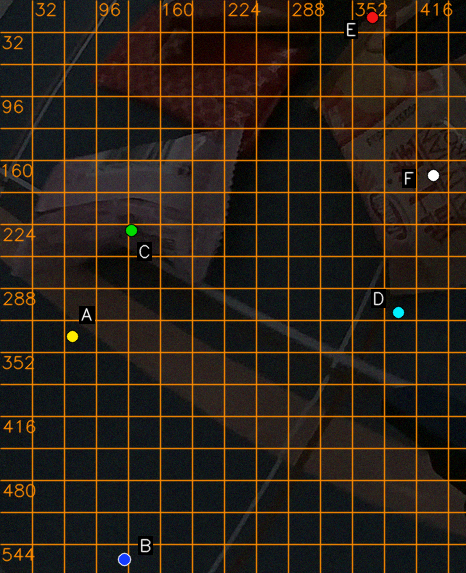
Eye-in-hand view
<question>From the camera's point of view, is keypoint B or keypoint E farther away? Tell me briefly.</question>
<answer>Farther: keypoint B</answer>
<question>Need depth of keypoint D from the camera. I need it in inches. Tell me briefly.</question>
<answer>Close to 5.8 inches.</answer>
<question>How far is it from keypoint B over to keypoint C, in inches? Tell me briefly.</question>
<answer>6.1 inches</answer>
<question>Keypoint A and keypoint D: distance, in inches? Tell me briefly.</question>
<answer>The distance is about 5.8 inches.</answer>
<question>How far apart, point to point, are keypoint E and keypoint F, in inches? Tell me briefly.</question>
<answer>approx 2.5 inches</answer>
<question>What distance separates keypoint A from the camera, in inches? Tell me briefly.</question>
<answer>Keypoint A sits about 7.9 inches away.</answer>
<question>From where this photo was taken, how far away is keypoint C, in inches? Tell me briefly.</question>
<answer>Depth: 6.1 inches.</answer>
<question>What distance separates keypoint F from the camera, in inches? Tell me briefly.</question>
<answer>Roughly 4.4 inches.</answer>
